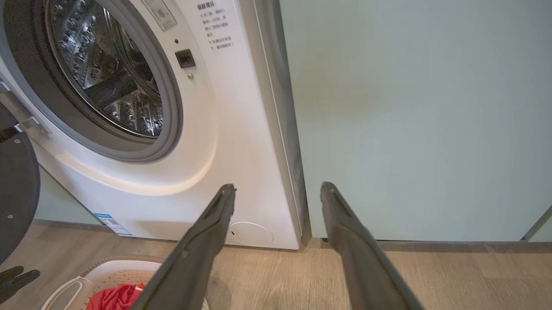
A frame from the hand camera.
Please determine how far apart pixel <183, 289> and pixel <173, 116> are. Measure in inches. 13.1
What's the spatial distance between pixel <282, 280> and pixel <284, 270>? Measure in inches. 1.0
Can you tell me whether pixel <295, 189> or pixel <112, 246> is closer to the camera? pixel <295, 189>
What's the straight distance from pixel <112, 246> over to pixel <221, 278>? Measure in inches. 16.5
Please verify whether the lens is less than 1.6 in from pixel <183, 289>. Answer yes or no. no
